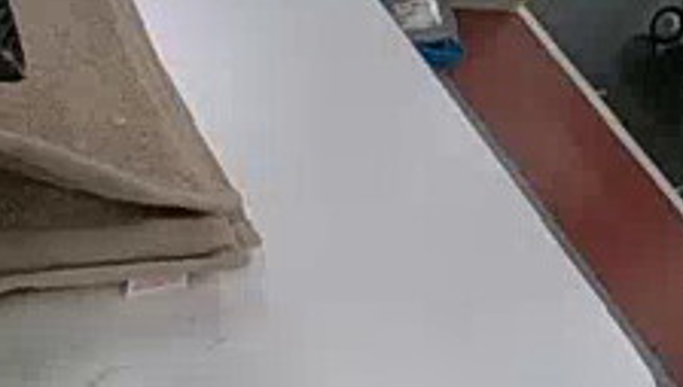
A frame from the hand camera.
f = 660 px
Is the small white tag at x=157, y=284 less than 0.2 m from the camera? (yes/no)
No.

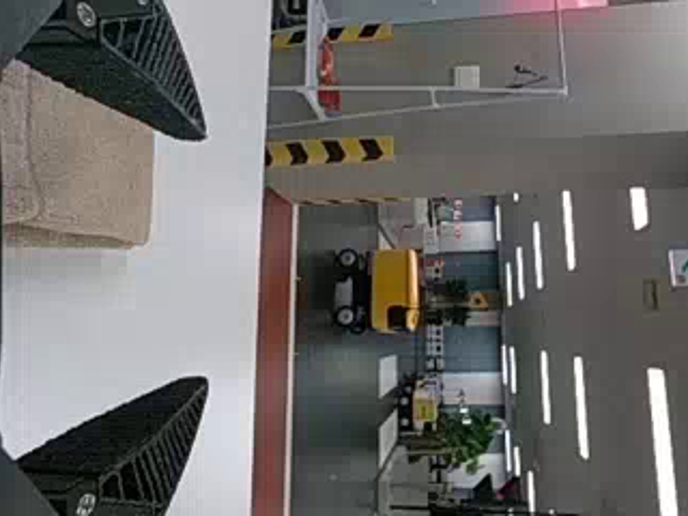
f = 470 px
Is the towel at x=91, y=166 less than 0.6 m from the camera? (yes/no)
Yes.

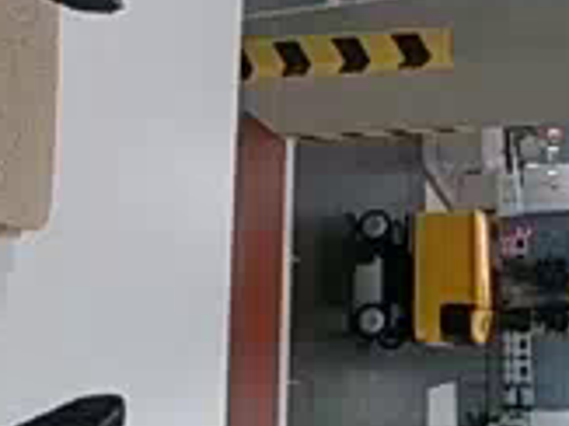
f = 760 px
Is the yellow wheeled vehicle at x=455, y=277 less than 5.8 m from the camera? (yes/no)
Yes.

